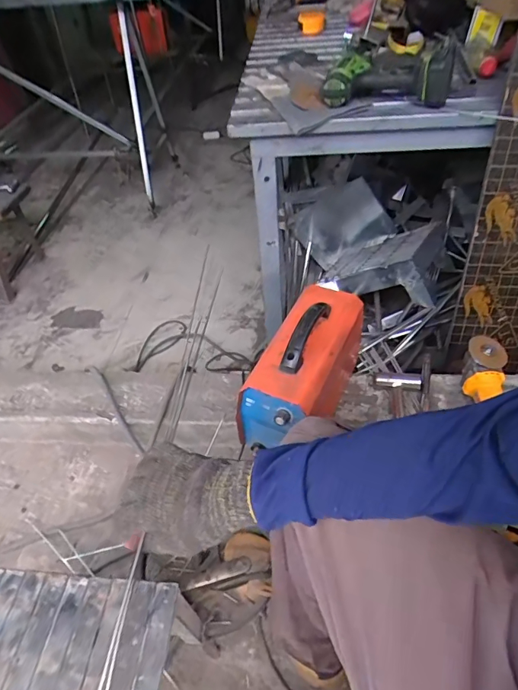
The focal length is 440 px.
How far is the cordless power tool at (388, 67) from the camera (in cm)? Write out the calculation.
Edges: (327, 74), (453, 73)
True size across the line of sight ≈ 23.9 cm
Apparent size = √((453 − 327)² + (74 − 73)²) = 126 px
Depth = focal length × true size / apparent size = 440 × 23.9 / 126 = 83.5 cm
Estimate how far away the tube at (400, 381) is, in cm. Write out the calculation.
Edges: (372, 379), (422, 383)
True size across the line of sight ≈ 11.0 cm
Apparent size = √((422 − 372)² + (383 − 379)²) = 50 px
Depth = focal length × true size / apparent size = 440 × 11.0 / 50 = 96.8 cm
